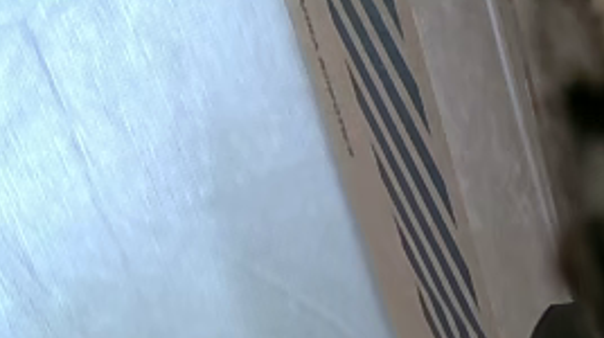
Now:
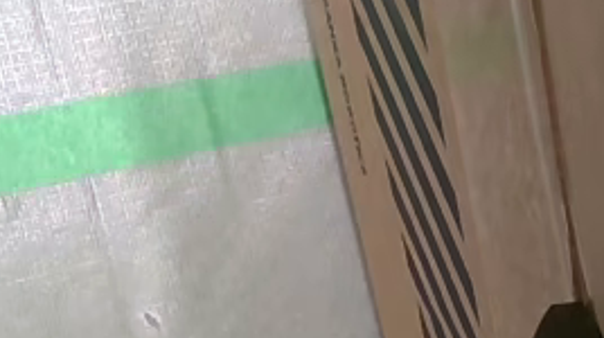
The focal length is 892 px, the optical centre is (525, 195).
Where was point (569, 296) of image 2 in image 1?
moved
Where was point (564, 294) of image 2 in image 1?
moved
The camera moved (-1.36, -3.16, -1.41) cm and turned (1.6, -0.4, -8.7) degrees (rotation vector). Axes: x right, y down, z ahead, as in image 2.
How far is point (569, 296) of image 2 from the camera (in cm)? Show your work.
Match in image 1: it moved, so can't triangulate
Depth by eye ≈ 11.1 cm
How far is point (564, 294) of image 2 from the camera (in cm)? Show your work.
Match in image 1: it moved, so can't triangulate
Depth by eye ≈ 11.3 cm
